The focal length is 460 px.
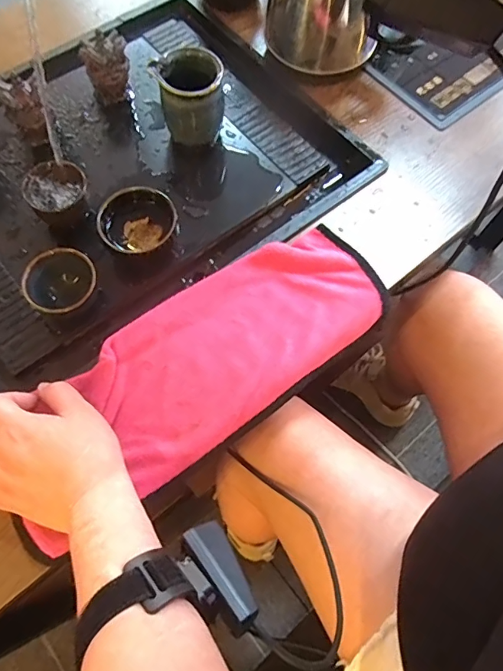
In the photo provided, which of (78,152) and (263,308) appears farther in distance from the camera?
(78,152)

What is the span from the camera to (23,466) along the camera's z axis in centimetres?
33.1

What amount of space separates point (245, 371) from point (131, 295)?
5.87 inches

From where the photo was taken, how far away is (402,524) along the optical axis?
0.429 meters

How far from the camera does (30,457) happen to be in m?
0.330

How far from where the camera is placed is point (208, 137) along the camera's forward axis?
19.55 inches

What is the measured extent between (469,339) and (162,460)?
0.356m

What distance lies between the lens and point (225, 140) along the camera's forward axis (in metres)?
0.528

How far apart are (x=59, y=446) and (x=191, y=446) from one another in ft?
0.336

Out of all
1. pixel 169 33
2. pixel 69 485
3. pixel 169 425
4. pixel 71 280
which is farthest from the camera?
pixel 169 33

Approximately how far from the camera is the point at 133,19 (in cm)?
57.9

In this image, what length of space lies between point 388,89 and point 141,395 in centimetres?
46.2

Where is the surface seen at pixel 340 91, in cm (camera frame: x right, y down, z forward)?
(10.6, -28.9, 54.5)

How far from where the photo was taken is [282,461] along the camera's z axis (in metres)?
0.453

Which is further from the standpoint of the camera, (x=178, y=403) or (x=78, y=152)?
(x=78, y=152)

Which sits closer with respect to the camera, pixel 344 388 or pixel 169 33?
pixel 169 33

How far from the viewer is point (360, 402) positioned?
0.934 m

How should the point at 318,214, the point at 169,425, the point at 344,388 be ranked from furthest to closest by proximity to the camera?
the point at 344,388 → the point at 318,214 → the point at 169,425

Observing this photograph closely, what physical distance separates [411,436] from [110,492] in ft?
2.441

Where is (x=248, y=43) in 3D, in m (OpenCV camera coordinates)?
(-0.003, -0.370, 0.582)

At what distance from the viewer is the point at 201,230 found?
493 mm

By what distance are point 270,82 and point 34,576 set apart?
0.553 m

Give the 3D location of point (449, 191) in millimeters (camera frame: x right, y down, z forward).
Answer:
(214, -156, 497)
